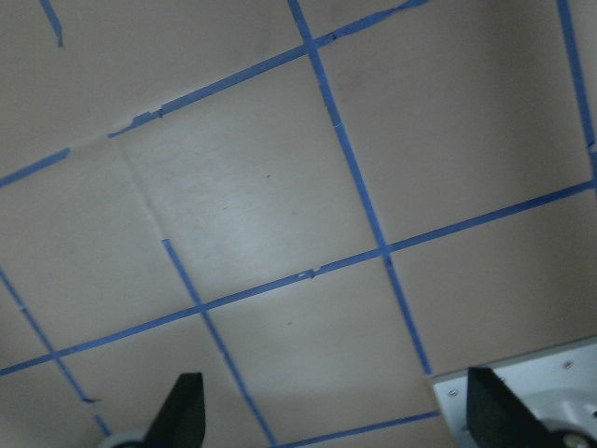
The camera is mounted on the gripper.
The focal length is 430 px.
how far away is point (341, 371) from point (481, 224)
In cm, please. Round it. 26 cm.
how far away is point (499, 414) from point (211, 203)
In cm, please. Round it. 43 cm.
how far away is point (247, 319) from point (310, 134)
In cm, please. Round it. 25 cm.
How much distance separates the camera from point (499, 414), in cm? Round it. 12 cm.
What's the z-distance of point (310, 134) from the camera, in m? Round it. 0.48 m.
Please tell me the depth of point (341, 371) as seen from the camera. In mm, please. 576 mm.
